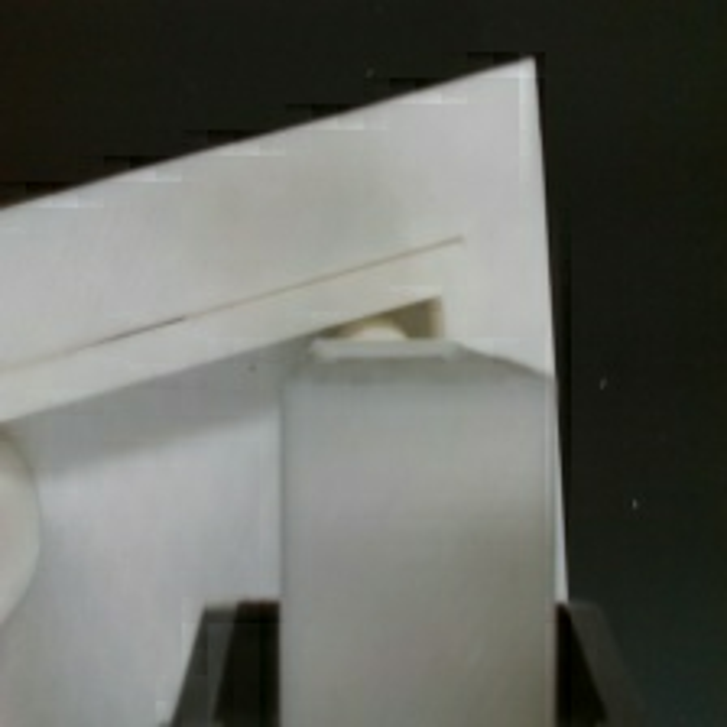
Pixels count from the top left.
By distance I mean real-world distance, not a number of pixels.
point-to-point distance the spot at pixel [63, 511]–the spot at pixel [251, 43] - 9.6 cm
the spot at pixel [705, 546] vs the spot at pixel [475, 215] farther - the spot at pixel [705, 546]
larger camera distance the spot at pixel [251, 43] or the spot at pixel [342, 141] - the spot at pixel [251, 43]
